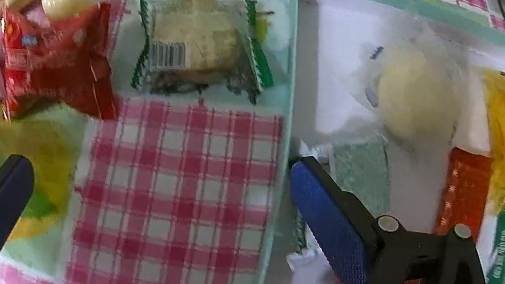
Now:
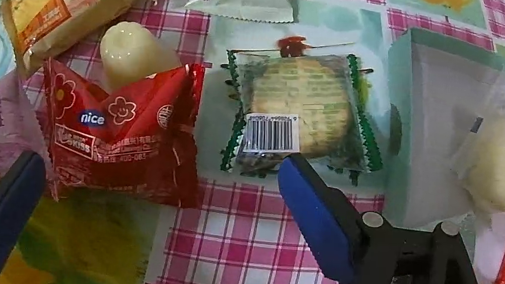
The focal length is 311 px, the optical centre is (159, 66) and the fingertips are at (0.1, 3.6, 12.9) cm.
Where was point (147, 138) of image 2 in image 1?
[66, 52]
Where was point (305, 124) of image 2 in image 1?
[196, 47]
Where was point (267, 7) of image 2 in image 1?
out of view
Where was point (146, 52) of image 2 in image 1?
out of view
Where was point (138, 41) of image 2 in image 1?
out of view
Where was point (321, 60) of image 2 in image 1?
[220, 3]
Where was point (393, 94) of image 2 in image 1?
[289, 29]
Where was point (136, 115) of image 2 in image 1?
[59, 37]
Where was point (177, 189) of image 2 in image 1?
[96, 99]
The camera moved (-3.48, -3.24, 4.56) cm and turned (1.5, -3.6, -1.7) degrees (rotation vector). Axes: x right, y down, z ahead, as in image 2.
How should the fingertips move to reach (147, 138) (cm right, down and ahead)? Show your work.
Same point in image 1: (66, 52)
Lens distortion: small
Corrected for the turn = (66, 52) rotated by (-1.5, 3.6, 1.7) degrees = (87, 58)
Parallax in y = 58 − 138 = -80 px
Pixels from centre = 58 − 66 = -8 px
Depth = (focal length × move down − pixels from centre × move ahead) ÷ parallax = (311 × (-3.24) − (-8) × 4.56) ÷ (-80) = (-1007.64 − (-36.48)) ÷ (-80) = -971.16 ÷ (-80) = 12.1 cm
Right of the camera = (x − centre x) × depth ÷ focal length = (147 − 159) × 12.1 ÷ 311 = -0.5 cm
Down from the camera = (y − centre y) × depth ÷ focal length = (138 − 66) × 12.1 ÷ 311 = 2.8 cm
Offset = (right, down, depth) − fingertips = (-0.5, 2.8, 12.1) − (0.1, 3.6, 12.9) = (-0.6, -0.8, -0.8) cm
Between the fingers? yes
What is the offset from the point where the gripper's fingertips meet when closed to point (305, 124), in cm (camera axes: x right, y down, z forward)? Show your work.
Same point in image 1: (196, 47)
Lens distortion: too large to triangulate
Depth by eye ≈ 13.1 cm
Right of the camera ≈ 6.8 cm
Down from the camera ≈ 2.7 cm
Offset = (right, down, depth) − fingertips = (6.8, 2.7, 13.1) − (0.1, 3.6, 12.9) = (6.7, -0.9, 0.2) cm
Between the fingers? no
